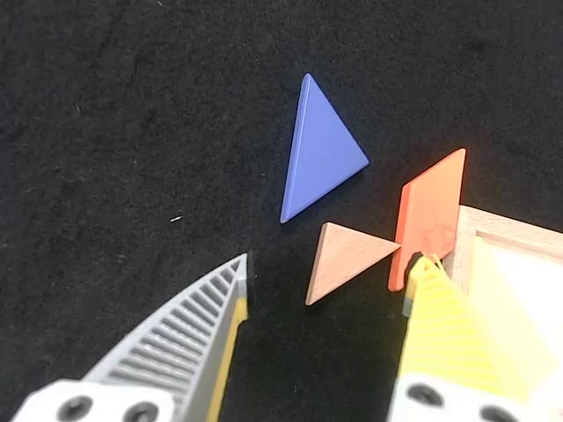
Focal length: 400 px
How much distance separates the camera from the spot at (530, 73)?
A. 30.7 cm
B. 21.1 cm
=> B. 21.1 cm
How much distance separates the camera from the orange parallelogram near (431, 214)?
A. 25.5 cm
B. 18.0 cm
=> B. 18.0 cm
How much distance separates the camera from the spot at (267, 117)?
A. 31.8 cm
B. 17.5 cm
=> B. 17.5 cm
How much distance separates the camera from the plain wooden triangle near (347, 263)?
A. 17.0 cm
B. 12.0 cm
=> A. 17.0 cm
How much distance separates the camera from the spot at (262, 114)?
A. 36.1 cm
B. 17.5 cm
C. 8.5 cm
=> B. 17.5 cm
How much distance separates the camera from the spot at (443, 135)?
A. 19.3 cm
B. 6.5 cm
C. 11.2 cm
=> A. 19.3 cm
